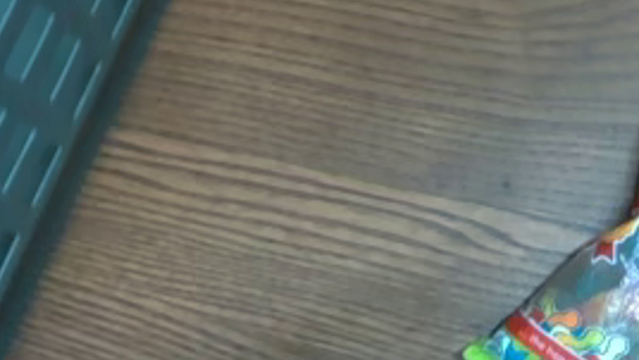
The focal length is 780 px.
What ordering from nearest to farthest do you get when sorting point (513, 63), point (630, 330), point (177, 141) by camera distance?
point (630, 330) → point (513, 63) → point (177, 141)

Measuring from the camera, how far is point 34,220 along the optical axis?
312 millimetres

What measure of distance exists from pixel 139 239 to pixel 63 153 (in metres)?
0.06

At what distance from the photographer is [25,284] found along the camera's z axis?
35.4 centimetres

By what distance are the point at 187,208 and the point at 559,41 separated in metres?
0.18

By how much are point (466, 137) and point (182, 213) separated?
12.8 centimetres

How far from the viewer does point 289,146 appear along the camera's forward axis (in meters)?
0.35

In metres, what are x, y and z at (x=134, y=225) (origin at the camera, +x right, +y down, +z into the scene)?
(-0.079, 0.019, 0.353)

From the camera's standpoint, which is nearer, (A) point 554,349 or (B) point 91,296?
(A) point 554,349

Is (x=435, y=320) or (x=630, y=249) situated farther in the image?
(x=435, y=320)

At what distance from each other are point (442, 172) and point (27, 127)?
0.524 feet

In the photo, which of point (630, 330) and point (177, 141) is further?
point (177, 141)

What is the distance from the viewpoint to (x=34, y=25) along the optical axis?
0.27m

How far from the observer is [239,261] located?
33.8 centimetres

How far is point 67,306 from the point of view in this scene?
0.35 metres

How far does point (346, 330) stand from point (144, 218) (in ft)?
0.34

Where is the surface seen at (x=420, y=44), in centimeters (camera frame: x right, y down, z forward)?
(4.6, -6.1, 34.5)

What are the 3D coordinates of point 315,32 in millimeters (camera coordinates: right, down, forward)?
(-1, -68, 358)

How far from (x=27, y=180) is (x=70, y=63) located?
0.148ft

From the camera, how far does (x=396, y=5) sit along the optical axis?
0.35 metres

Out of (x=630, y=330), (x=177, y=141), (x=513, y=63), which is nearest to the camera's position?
(x=630, y=330)

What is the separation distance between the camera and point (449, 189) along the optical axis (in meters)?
0.33

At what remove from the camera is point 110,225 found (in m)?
0.36
